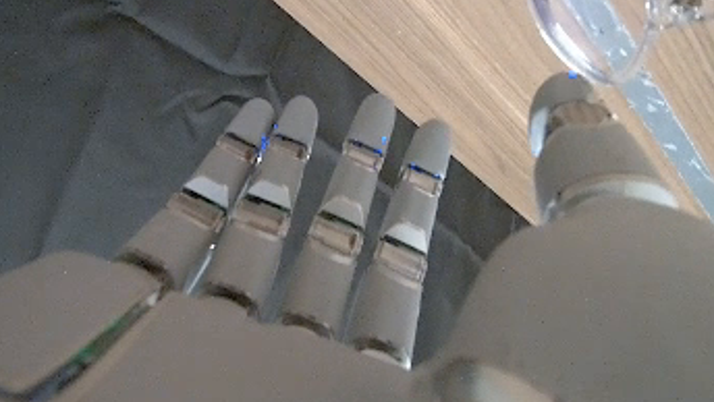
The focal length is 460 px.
| less depth (the spot at pixel [513, 44] vs the spot at pixel [347, 218]) | the spot at pixel [347, 218] |
| less depth (the spot at pixel [154, 98] vs the spot at pixel [503, 9]) | the spot at pixel [503, 9] |
| less depth (the spot at pixel [441, 30] vs the spot at pixel [318, 245]) | the spot at pixel [318, 245] |
| distance from the spot at pixel [154, 98] to the spot at pixel [447, 40] | 23.3cm |
